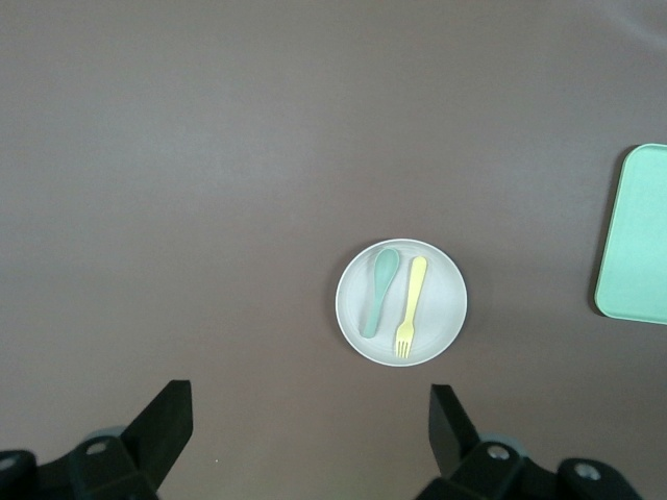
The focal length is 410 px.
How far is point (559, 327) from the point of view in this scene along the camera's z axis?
0.637 meters

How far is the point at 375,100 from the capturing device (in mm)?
599

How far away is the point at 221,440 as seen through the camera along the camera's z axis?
0.671 metres

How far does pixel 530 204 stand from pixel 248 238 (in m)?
0.437

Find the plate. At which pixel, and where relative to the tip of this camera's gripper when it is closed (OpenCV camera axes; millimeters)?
[447, 303], offset (184, 15, 467)

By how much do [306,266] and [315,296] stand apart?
5.0cm

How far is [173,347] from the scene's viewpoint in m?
0.652

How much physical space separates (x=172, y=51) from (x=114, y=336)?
45.5cm

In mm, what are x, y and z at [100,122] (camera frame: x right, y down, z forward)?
(-359, -201, 609)

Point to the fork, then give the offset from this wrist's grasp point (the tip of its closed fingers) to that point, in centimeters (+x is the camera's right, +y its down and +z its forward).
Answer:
[411,307], offset (12.6, 2.1, 46.4)

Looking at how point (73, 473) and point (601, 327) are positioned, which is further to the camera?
point (601, 327)

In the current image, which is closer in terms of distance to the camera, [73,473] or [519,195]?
[73,473]

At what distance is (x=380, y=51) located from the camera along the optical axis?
590 mm

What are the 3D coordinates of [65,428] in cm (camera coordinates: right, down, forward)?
(-45.7, 29.3, 67.3)

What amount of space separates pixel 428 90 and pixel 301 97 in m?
0.189

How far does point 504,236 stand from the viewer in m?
0.621

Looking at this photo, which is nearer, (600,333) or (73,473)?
(73,473)

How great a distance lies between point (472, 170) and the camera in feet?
1.999

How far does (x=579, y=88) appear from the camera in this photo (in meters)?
0.591

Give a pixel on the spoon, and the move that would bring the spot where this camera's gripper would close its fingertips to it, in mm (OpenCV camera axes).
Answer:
(376, 292), offset (72, -4, 463)
